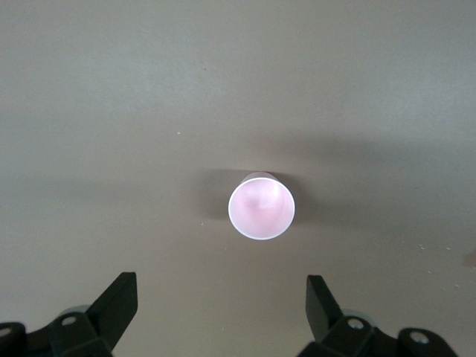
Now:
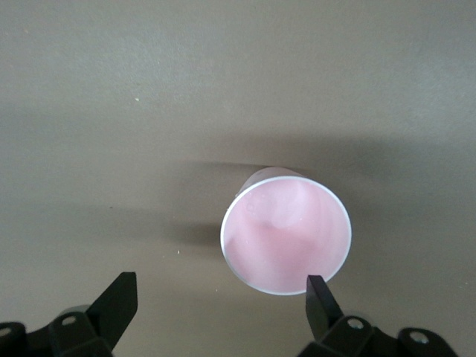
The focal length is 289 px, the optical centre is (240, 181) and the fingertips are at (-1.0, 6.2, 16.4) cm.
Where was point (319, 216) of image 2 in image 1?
[283, 204]
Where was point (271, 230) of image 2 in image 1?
[258, 209]
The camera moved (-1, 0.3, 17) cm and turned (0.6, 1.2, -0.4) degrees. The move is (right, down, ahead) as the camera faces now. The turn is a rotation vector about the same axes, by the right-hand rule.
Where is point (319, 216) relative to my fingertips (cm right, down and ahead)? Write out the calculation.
In image 1: (283, 204)
Lens distortion: small
With the camera's turn undone = (283, 204) rotated by (-0.6, -1.2, 0.4) degrees = (277, 207)
Disparity in x = 277 − 319 = -42 px
Pixels from centre = 277 − 240 = 37 px
Depth = (focal length × move right − pixels from centre × move ahead) ÷ disparity = (289 × (-1) − 37 × 17) ÷ (-42) = (-289 − 629) ÷ (-42) = -918 ÷ (-42) = 21.9 cm
Right of the camera = (x − centre x) × depth ÷ focal length = (319 − 240) × 21.9 ÷ 289 = 6.0 cm
Down from the camera = (y − centre y) × depth ÷ focal length = (216 − 181) × 21.9 ÷ 289 = 2.7 cm
Offset = (right, down, depth) − fingertips = (6.0, 2.7, 21.9) − (-1.0, 6.2, 16.4) = (7.0, -3.5, 5.5) cm
If I closed now, would that point be between the fingertips? no
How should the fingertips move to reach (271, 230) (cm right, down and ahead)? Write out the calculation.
In image 1: (258, 209)
Lens distortion: small
With the camera's turn undone = (258, 209) rotated by (-0.6, -1.2, 0.4) degrees = (252, 212)
Disparity in x = 252 − 271 = -19 px
Pixels from centre = 252 − 240 = 12 px
Depth = (focal length × move right − pixels from centre × move ahead) ÷ disparity = (289 × (-1) − 12 × 17) ÷ (-19) = (-289 − 204) ÷ (-19) = -493 ÷ (-19) = 25.9 cm
Right of the camera = (x − centre x) × depth ÷ focal length = (271 − 240) × 25.9 ÷ 289 = 2.8 cm
Down from the camera = (y − centre y) × depth ÷ focal length = (230 − 181) × 25.9 ÷ 289 = 4.4 cm
Offset = (right, down, depth) − fingertips = (2.8, 4.4, 25.9) − (-1.0, 6.2, 16.4) = (3.8, -1.8, 9.5) cm
If I closed now, would that point be between the fingertips? no
